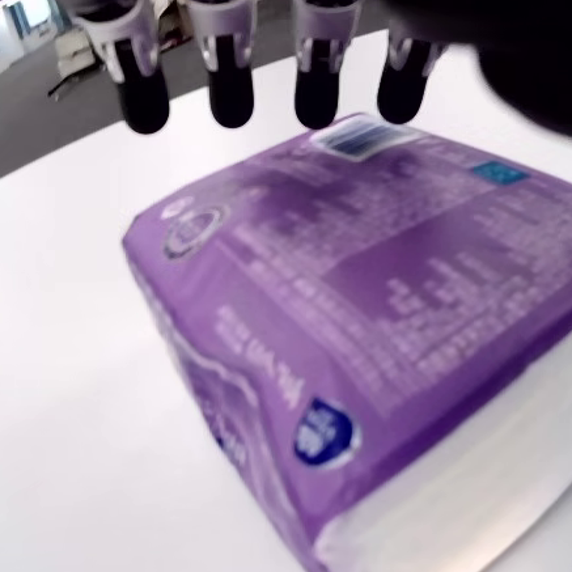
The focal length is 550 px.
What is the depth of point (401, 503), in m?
0.080
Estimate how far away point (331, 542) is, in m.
0.075
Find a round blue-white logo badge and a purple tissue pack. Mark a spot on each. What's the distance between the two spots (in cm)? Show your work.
Round blue-white logo badge: pixel (325, 432), depth ≈ 8.2 cm
Purple tissue pack: pixel (411, 338), depth ≈ 9.1 cm
Offset across the image ≈ 2.0 cm
Depth offset = 9.1 − 8.2 = 0.9 cm
Total distance = √(offset across the image² + depth offset²) = √(2.0² + 0.9²) = 2.2 cm
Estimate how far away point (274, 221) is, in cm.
13.2
